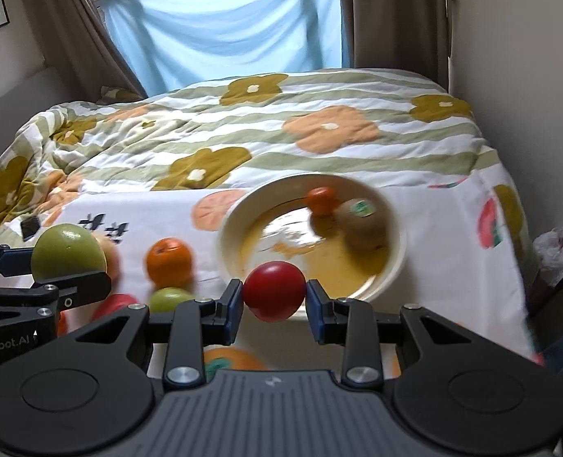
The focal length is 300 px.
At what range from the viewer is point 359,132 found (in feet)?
2.776

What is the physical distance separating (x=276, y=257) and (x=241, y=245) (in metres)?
0.046

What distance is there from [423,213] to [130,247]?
39.3cm

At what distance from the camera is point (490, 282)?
0.839 feet

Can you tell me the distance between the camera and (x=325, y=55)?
1.441m

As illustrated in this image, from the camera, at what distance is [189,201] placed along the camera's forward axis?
1.438 ft

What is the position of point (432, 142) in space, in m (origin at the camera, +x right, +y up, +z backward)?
(0.420, 0.233, -0.746)

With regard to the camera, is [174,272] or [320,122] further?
[320,122]

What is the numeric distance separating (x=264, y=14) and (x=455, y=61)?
0.975 m

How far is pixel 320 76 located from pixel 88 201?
1.013 m

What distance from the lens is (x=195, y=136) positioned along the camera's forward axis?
3.305 feet

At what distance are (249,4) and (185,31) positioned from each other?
391 millimetres

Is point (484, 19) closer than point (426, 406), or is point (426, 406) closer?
point (426, 406)

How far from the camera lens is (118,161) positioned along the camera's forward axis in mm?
991

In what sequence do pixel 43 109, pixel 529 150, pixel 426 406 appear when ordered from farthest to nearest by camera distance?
1. pixel 43 109
2. pixel 529 150
3. pixel 426 406

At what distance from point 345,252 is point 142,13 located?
1760 mm

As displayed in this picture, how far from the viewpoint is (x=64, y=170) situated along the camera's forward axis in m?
0.999

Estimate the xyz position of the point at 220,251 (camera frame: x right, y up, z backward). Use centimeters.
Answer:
(-6.4, -2.4, -31.8)

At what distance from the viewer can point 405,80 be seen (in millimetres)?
1084

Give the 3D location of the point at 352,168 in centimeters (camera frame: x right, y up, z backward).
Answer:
(17.8, 14.9, -74.2)

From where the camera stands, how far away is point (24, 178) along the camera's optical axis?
2.810 ft

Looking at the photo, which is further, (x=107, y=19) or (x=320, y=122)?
(x=107, y=19)

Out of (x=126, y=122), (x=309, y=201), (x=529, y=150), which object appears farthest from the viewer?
(x=126, y=122)
